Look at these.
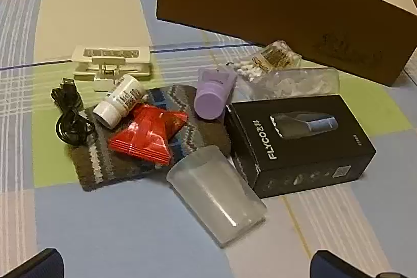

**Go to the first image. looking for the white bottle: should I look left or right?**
left

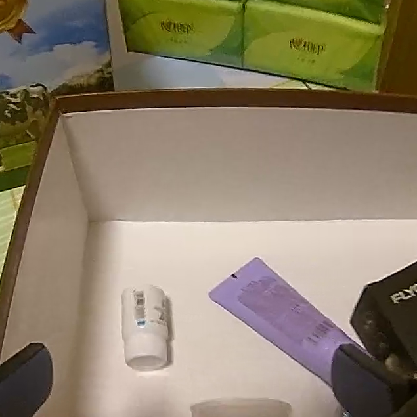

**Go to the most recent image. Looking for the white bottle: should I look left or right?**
left

